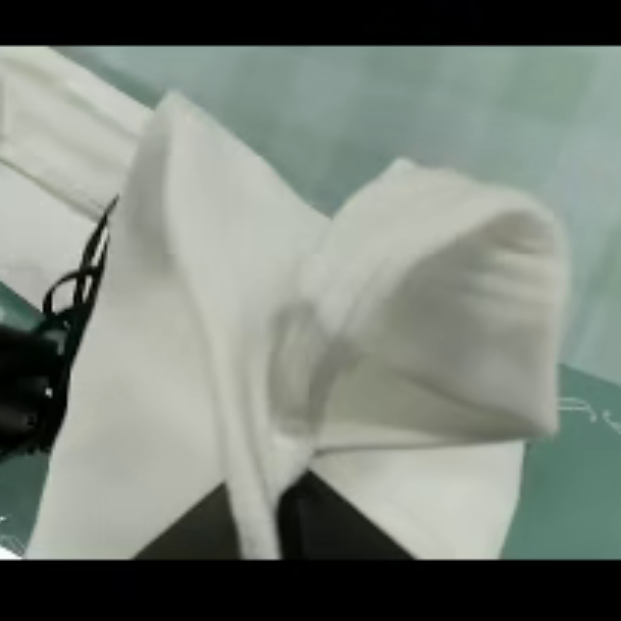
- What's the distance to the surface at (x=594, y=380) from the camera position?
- 375 mm
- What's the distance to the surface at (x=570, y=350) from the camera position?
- 379 mm
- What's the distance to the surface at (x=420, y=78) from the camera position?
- 401 mm
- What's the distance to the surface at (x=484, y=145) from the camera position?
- 392 mm
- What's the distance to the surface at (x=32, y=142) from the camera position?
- 455 mm
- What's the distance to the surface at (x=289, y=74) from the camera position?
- 423 mm
